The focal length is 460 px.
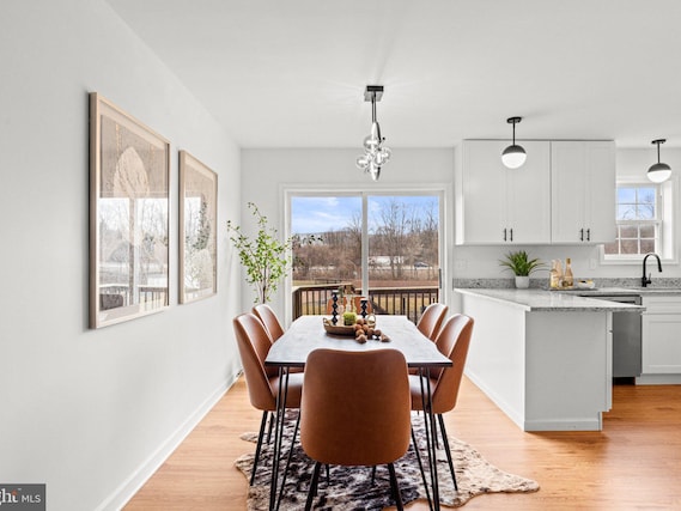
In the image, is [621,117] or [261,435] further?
[621,117]

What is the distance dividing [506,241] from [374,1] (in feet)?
10.3

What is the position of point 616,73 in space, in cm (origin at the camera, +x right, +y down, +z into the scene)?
(180, -118, 299)

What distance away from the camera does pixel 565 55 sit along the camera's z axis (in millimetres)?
2717

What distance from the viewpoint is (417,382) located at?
276 cm

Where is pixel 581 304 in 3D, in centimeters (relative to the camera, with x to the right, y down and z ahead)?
(168, 34, 321)

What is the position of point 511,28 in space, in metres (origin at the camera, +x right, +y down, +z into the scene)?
(0.89, -1.18, 2.39)

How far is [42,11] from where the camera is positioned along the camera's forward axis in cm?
170

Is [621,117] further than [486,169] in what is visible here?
No

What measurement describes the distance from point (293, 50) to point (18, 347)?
200 centimetres

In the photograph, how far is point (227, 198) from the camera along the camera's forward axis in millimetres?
4501

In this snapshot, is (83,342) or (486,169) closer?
(83,342)

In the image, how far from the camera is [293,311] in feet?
16.8

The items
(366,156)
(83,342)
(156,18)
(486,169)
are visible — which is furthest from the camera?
(486,169)

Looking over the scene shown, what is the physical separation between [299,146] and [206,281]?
1.96 metres

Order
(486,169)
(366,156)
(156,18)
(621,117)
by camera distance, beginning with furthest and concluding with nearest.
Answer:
(486,169)
(621,117)
(366,156)
(156,18)

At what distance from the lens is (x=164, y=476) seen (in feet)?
8.52

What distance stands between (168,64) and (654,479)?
12.2 ft

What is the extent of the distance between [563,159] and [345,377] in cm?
389

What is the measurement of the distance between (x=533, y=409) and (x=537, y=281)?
80.1 inches

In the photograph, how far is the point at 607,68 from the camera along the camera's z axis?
2914 mm

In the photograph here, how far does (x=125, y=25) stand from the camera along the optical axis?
7.71 feet

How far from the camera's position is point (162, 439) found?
2.79 m
